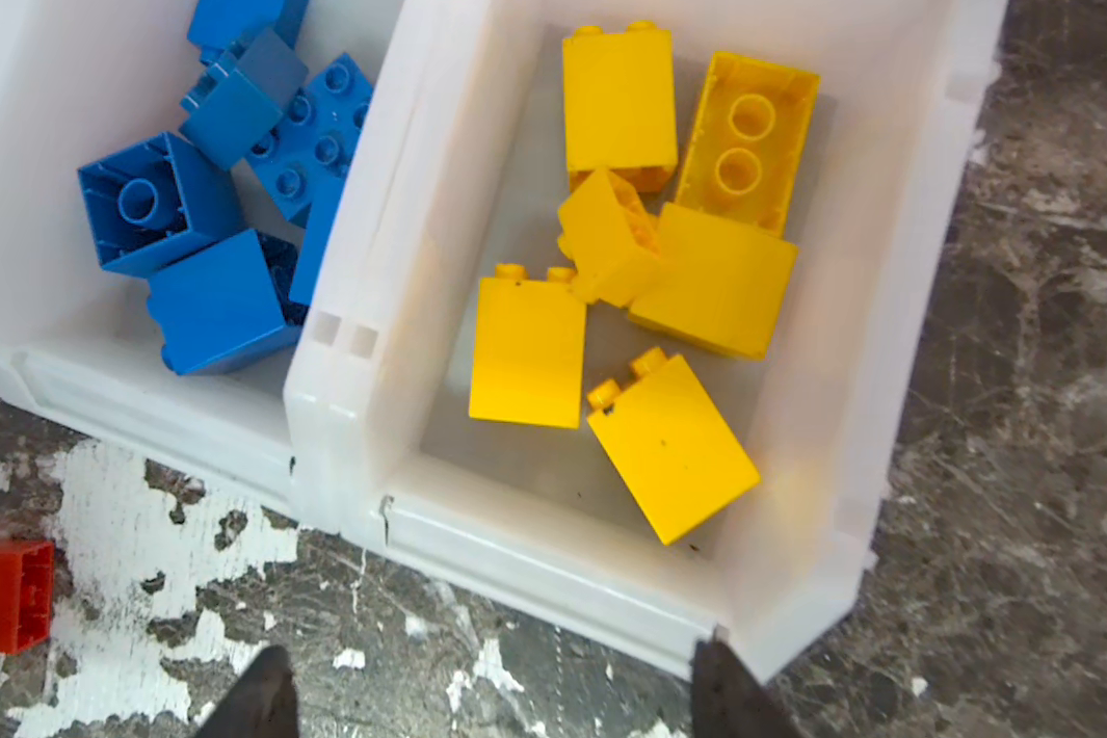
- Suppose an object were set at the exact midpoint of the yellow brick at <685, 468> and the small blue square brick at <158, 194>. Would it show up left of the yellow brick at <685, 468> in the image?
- yes
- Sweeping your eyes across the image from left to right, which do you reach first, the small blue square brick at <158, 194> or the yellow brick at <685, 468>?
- the small blue square brick
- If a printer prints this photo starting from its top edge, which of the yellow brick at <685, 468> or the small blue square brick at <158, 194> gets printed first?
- the small blue square brick
